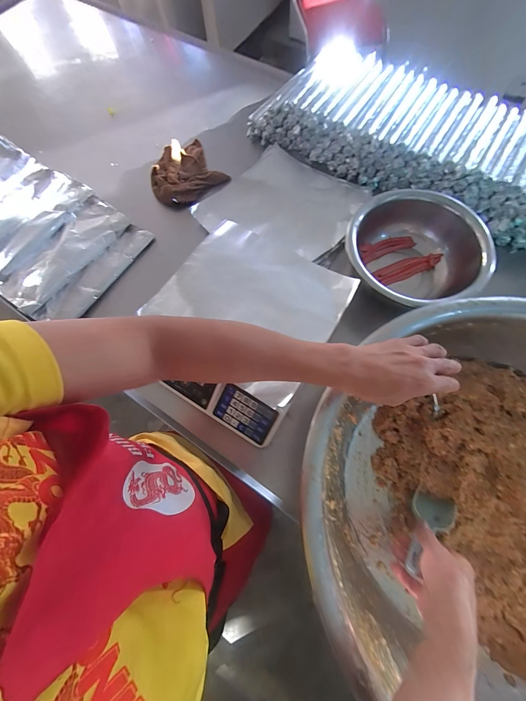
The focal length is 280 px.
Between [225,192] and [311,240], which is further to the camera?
[225,192]

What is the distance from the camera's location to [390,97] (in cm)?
71.2

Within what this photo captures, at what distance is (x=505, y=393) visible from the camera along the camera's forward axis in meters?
0.501

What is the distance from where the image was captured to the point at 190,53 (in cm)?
99.2

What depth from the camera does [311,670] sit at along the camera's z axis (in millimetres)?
1030

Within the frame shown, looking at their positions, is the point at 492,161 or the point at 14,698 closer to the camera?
the point at 14,698

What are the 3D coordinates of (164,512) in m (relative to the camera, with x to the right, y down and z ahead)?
(-0.106, 0.174, 0.298)

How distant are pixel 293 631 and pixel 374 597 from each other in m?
0.964

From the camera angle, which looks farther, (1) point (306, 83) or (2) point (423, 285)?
(1) point (306, 83)

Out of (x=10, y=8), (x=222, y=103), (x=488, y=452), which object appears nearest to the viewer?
(x=488, y=452)

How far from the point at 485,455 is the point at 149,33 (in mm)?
1641

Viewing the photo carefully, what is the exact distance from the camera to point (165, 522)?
288 millimetres

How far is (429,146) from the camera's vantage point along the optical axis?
0.647 meters

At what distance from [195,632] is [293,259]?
592 mm

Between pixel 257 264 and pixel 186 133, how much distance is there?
60.5 cm

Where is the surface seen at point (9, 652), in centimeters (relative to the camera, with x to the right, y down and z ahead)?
(-13.1, 15.6, 14.3)

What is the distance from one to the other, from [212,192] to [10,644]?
2.771 feet

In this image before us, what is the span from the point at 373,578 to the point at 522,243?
806 millimetres

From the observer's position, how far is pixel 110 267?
674 mm

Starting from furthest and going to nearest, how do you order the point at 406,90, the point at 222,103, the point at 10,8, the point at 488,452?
the point at 10,8, the point at 222,103, the point at 406,90, the point at 488,452

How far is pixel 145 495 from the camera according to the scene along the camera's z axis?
31.0cm

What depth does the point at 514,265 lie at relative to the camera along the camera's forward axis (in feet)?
2.220

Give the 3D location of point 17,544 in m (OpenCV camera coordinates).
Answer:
(-0.152, 0.120, 0.171)
